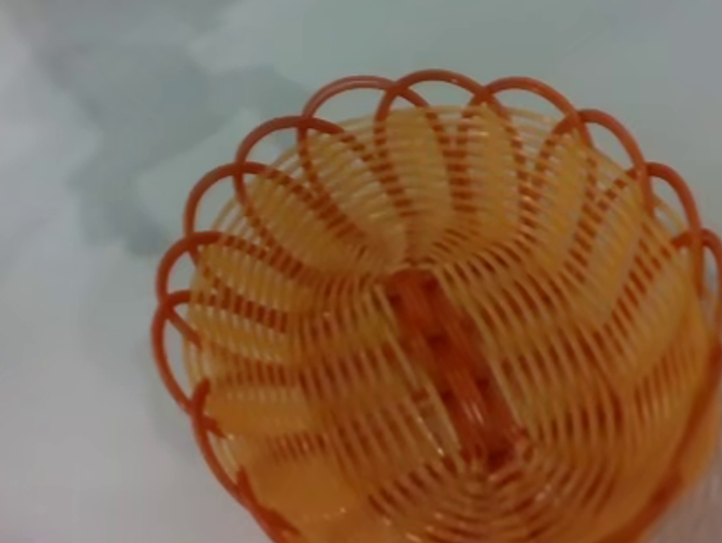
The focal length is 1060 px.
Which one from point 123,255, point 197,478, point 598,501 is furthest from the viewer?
point 123,255

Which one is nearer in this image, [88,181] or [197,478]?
[197,478]

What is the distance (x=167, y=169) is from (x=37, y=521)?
16.1 cm

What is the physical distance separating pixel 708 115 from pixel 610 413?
14.6cm

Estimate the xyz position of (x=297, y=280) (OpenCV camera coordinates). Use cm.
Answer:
(-1.9, 0.3, 32.3)

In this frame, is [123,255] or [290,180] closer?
[290,180]

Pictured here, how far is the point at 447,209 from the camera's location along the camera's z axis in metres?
0.328

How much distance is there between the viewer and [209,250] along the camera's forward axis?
0.309 m

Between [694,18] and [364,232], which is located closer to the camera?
[364,232]

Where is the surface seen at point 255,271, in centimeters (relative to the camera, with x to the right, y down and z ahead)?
(-3.1, 0.0, 31.7)

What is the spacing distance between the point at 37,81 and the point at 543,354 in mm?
329

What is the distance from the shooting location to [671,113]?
376mm

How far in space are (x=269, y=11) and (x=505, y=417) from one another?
29.1cm

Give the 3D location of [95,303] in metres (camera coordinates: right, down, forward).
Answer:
(-0.096, 0.011, 0.391)

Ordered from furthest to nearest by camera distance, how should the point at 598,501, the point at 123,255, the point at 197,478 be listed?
the point at 123,255 > the point at 197,478 > the point at 598,501

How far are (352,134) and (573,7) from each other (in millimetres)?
153

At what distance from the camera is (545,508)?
0.866 feet

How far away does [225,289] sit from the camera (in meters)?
0.307

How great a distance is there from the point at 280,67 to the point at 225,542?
234 millimetres

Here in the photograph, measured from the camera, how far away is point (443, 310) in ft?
0.998

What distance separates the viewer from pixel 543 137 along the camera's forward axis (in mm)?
310

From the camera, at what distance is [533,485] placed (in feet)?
0.881

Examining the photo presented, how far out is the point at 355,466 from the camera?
282 mm
